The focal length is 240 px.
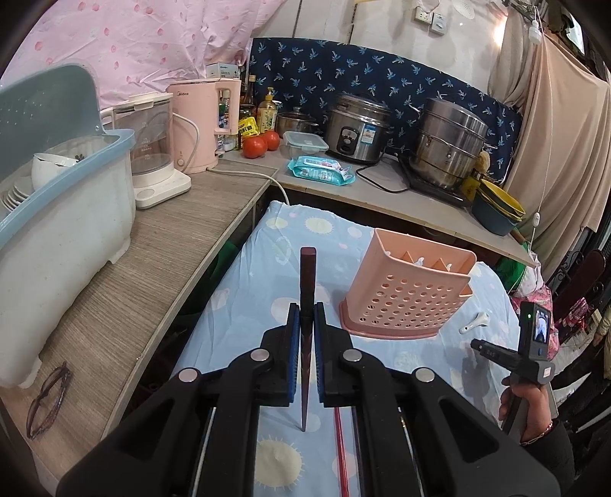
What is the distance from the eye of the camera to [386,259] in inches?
9.77

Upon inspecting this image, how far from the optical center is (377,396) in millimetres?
53

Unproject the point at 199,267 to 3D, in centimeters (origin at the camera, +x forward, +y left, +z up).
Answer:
(31.3, 15.4, -2.9)

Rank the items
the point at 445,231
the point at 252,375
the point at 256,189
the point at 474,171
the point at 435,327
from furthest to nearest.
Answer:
the point at 474,171 → the point at 445,231 → the point at 256,189 → the point at 435,327 → the point at 252,375

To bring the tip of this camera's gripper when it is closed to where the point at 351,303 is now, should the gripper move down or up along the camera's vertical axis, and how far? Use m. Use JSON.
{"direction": "down", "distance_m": 0.044}

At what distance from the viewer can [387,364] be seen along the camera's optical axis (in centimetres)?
29.3

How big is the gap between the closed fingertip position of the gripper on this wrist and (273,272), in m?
0.262

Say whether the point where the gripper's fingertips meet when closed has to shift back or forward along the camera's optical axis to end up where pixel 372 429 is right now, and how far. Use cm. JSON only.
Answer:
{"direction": "back", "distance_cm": 8.9}

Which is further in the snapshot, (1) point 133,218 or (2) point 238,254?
(2) point 238,254

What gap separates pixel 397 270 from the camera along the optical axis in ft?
0.822

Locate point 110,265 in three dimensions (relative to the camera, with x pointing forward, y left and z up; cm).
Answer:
(27.0, 30.3, -2.7)

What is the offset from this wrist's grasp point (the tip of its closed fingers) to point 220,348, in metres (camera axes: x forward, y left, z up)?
(0.139, 0.111, -0.095)

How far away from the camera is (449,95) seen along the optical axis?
793 mm

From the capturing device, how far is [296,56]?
842mm

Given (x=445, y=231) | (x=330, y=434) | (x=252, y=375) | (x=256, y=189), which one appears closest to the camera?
(x=252, y=375)

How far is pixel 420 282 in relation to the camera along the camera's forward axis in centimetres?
25.7

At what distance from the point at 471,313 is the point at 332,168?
0.544 metres

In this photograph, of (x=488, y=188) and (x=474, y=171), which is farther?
(x=474, y=171)

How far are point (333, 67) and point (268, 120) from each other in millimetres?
415

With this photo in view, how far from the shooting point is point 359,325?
1.044 feet

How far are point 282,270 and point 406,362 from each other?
250 millimetres

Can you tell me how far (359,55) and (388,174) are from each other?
0.597 meters

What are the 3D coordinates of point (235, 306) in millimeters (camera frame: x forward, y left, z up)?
(322, 103, -85)

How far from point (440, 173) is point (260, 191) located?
0.649 m

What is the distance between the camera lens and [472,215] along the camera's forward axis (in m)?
0.775

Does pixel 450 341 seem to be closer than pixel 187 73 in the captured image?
Yes

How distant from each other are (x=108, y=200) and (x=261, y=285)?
0.854ft
